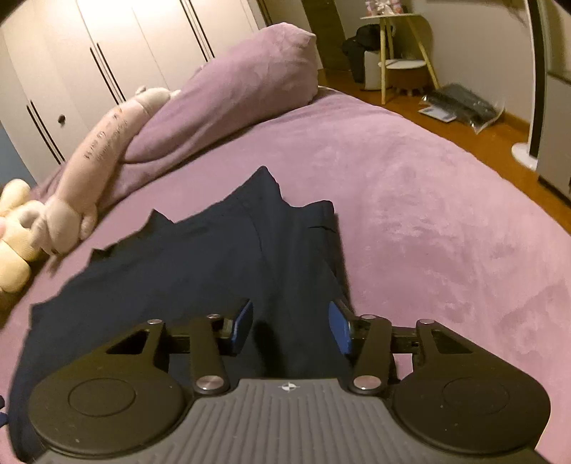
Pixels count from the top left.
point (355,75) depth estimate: 201 cm
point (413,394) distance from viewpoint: 5 cm
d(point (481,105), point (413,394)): 194 cm
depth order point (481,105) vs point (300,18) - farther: Point (300,18)
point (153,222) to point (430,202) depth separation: 13 cm
